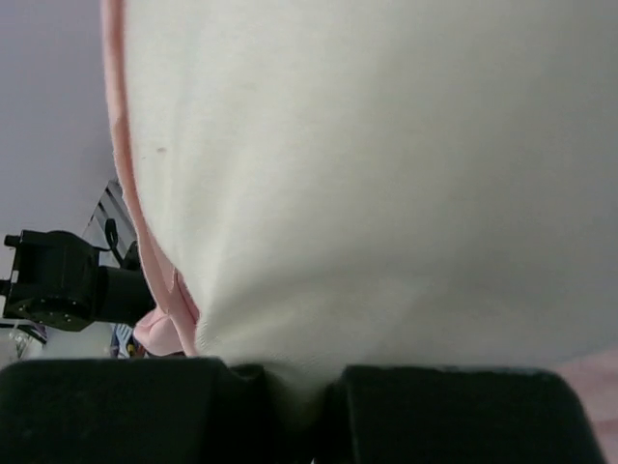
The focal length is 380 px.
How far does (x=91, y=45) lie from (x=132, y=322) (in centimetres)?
42.3

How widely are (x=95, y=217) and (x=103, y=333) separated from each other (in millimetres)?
244

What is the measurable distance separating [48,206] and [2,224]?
0.230ft

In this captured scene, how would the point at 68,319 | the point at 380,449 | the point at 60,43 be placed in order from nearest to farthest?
the point at 380,449 → the point at 68,319 → the point at 60,43

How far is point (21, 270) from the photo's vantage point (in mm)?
342

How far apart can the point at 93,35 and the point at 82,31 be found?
0.014 m

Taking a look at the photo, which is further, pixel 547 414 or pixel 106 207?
pixel 106 207

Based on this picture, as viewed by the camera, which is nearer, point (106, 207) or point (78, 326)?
point (78, 326)

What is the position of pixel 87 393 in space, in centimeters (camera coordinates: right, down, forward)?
(-1.9, 1.4, 3.2)

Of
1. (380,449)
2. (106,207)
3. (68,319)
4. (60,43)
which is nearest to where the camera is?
(380,449)

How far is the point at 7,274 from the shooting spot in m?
0.336

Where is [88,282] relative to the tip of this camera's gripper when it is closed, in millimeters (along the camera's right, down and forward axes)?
(-220, 28, 231)

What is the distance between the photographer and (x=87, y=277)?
38.0 centimetres

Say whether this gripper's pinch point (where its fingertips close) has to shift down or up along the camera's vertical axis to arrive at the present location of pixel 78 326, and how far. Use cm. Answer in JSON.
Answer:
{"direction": "down", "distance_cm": 7.4}

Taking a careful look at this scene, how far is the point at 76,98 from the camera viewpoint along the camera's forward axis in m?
0.580

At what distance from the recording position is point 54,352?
2.052 ft

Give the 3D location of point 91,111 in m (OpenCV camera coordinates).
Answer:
(-0.349, -0.198, 0.600)

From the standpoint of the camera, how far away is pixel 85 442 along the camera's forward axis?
0.030 meters

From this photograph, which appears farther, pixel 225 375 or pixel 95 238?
pixel 95 238

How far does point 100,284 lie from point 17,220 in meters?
0.336

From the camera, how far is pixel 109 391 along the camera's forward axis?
32mm

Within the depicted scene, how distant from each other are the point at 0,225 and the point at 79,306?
0.369 metres

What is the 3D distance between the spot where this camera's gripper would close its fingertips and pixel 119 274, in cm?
34.4

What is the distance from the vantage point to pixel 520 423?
0.031 meters

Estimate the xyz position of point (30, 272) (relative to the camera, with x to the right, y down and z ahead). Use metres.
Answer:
(-0.257, 0.034, 0.345)

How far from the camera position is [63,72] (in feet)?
1.824

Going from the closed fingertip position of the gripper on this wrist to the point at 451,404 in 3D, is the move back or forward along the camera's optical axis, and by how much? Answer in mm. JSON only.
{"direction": "back", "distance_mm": 117}
